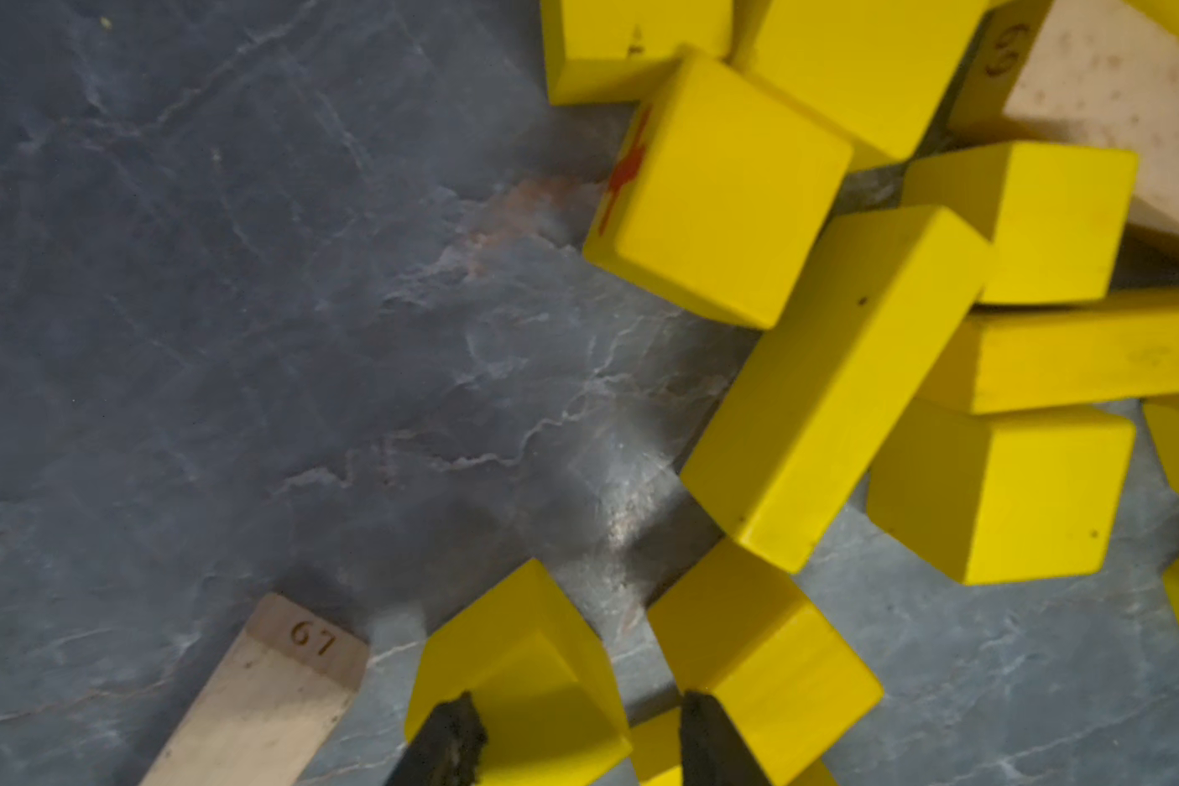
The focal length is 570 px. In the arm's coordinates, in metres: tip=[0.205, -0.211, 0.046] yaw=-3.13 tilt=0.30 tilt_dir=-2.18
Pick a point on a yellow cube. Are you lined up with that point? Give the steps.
Yellow cube: pixel (519, 652)
Spot straight below the gripper: (558, 711)
Gap right in the image ≈ -0.006 m
Gap up in the image ≈ 0.011 m
Image right, in the arm's axes = (cos(yaw), sin(yaw)) = (cos(-3.13), sin(-3.13)) = (-1.000, -0.012)
Image up, in the arm's axes = (-sin(yaw), cos(yaw)) = (0.012, -1.000)
Move = gap right × image right + gap up × image up = -0.006 × (-1.000, -0.012) + 0.011 × (0.012, -1.000) = (0.006, -0.011) m
Target = tip + move = (0.205, -0.211) + (0.006, -0.011) = (0.211, -0.222) m
Length of the move = √(0.006² + (-0.011)²) = 0.013 m
Lined up (within 0.02 m)? 0.013 < 0.02, so yes
